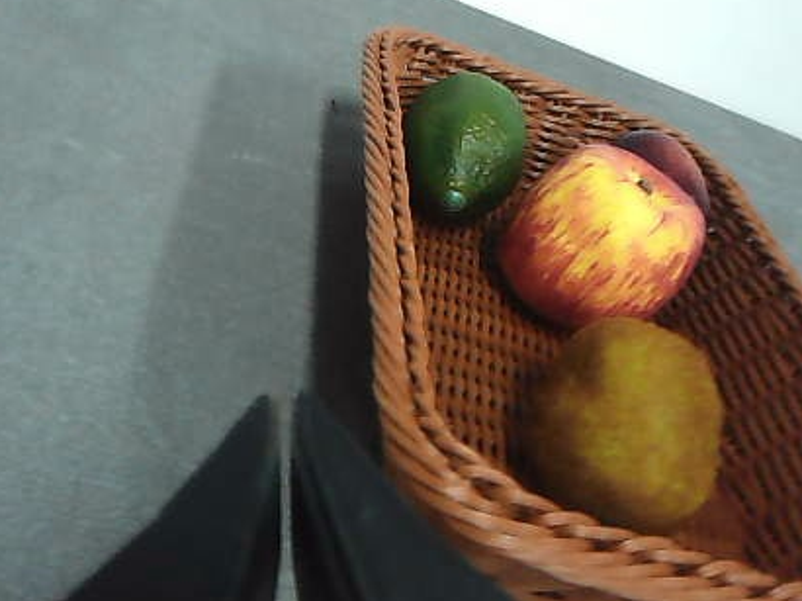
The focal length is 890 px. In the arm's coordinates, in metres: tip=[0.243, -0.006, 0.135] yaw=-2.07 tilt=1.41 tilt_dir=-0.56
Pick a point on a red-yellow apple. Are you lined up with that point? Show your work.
Red-yellow apple: at (603, 235)
Where the gripper would land, going straight down: below the picture
Offset right in the picture ≈ 0.140 m
Offset up in the picture ≈ 0.188 m
Picture right, in the arm's axes = (cos(yaw), sin(yaw)) = (cos(-2.07), sin(-2.07)) = (-0.479, -0.878)
Picture up, in the arm's axes = (-sin(yaw), cos(yaw)) = (0.878, -0.479)
Move = offset right × picture right + offset up × picture up = 0.140 × (-0.479, -0.878) + 0.188 × (0.878, -0.479) = (0.098, -0.213) m
Target = tip + move = (0.243, -0.006) + (0.098, -0.213) = (0.341, -0.219) m
Length of the move = √(0.098² + (-0.213)²) = 0.234 m
Lined up (within 0.02 m)? 0.234 ≥ 0.02, so no
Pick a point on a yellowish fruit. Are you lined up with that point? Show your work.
Yellowish fruit: at (623, 421)
Where the gripper would land, going straight down: below the picture
Offset right in the picture ≈ 0.126 m
Offset up in the picture ≈ 0.103 m
Picture right, in the arm's axes = (cos(yaw), sin(yaw)) = (cos(-2.07), sin(-2.07)) = (-0.479, -0.878)
Picture up, in the arm's axes = (-sin(yaw), cos(yaw)) = (0.878, -0.479)
Move = offset right × picture right + offset up × picture up = 0.126 × (-0.479, -0.878) + 0.103 × (0.878, -0.479) = (0.030, -0.160) m
Target = tip + move = (0.243, -0.006) + (0.030, -0.160) = (0.273, -0.166) m
Length of the move = √(0.030² + (-0.160)²) = 0.163 m
Lined up (within 0.02 m)? 0.163 ≥ 0.02, so no
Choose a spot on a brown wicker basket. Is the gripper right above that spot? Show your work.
Brown wicker basket: at (400, 325)
Where the gripper would land, going straight down: below the picture
Offset right in the picture ≈ 0.050 m
Offset up in the picture ≈ 0.104 m
Picture right, in the arm's axes = (cos(yaw), sin(yaw)) = (cos(-2.07), sin(-2.07)) = (-0.479, -0.878)
Picture up, in the arm's axes = (-sin(yaw), cos(yaw)) = (0.878, -0.479)
Move = offset right × picture right + offset up × picture up = 0.050 × (-0.479, -0.878) + 0.104 × (0.878, -0.479) = (0.067, -0.094) m
Target = tip + move = (0.243, -0.006) + (0.067, -0.094) = (0.310, -0.100) m
Length of the move = √(0.067² + (-0.094)²) = 0.115 m
Lined up (within 0.02 m)? 0.115 ≥ 0.02, so no
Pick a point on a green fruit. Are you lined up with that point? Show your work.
Green fruit: at (466, 141)
Where the gripper would land, going straight down: below the picture
Offset right in the picture ≈ 0.097 m
Offset up in the picture ≈ 0.243 m
Picture right, in the arm's axes = (cos(yaw), sin(yaw)) = (cos(-2.07), sin(-2.07)) = (-0.479, -0.878)
Picture up, in the arm's axes = (-sin(yaw), cos(yaw)) = (0.878, -0.479)
Move = offset right × picture right + offset up × picture up = 0.097 × (-0.479, -0.878) + 0.243 × (0.878, -0.479) = (0.167, -0.202) m
Target = tip + move = (0.243, -0.006) + (0.167, -0.202) = (0.410, -0.208) m
Length of the move = √(0.167² + (-0.202)²) = 0.262 m
Lined up (within 0.02 m)? 0.262 ≥ 0.02, so no
